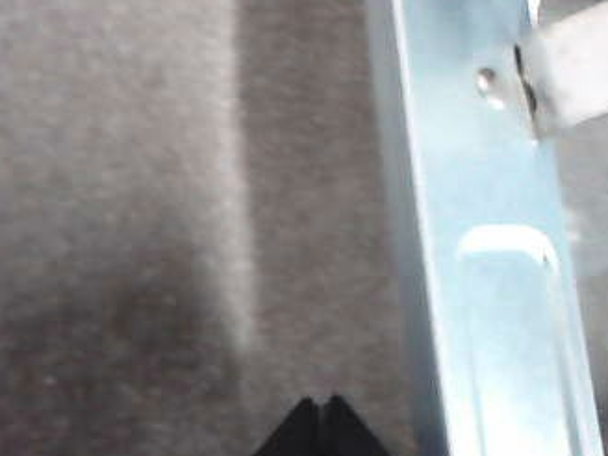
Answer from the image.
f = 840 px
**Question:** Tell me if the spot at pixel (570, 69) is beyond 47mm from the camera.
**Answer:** yes

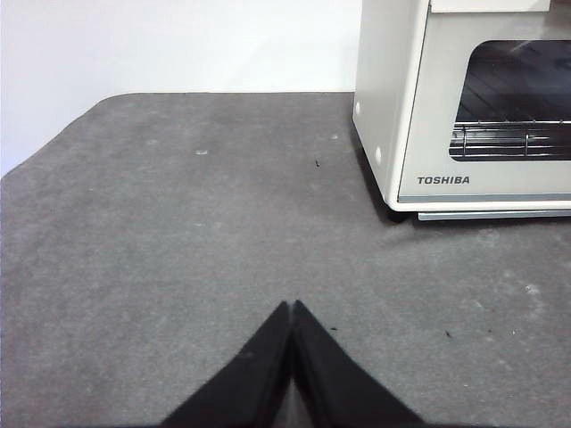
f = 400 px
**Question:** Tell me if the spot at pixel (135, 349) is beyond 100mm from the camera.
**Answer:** yes

